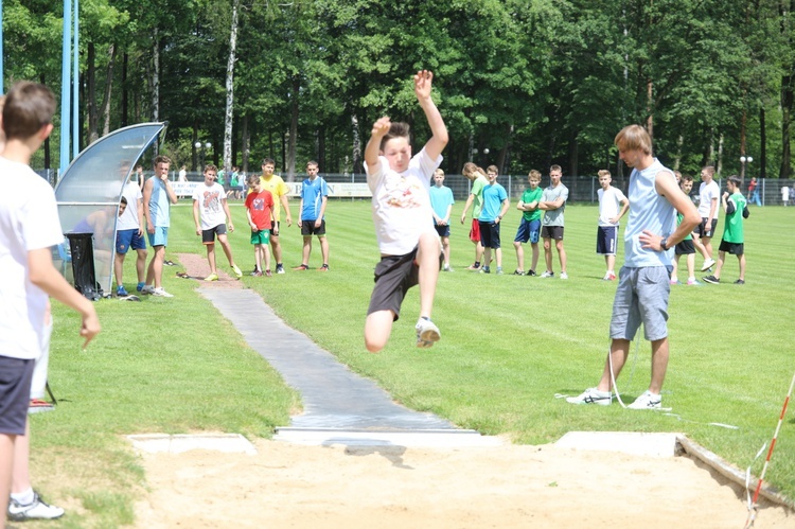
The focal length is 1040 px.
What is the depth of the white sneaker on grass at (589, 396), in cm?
879.7
